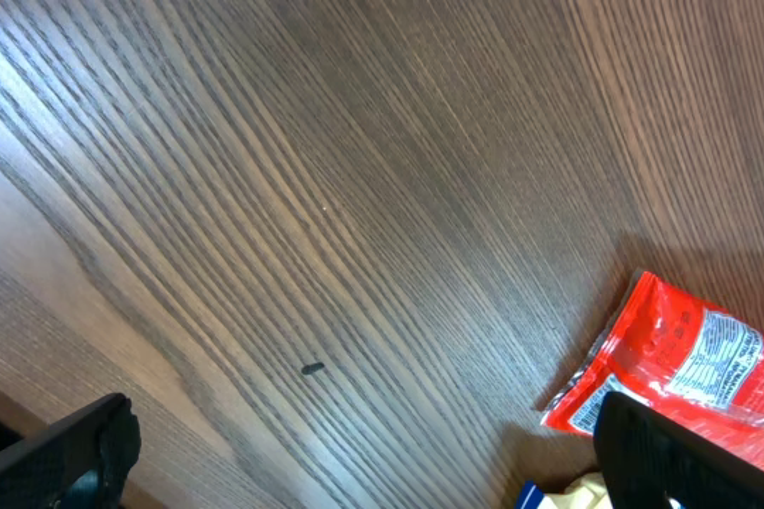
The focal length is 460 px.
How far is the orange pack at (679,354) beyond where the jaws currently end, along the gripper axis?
12.1 centimeters
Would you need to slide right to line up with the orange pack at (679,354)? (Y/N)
Y
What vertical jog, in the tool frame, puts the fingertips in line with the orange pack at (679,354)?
down by 7.9 centimeters
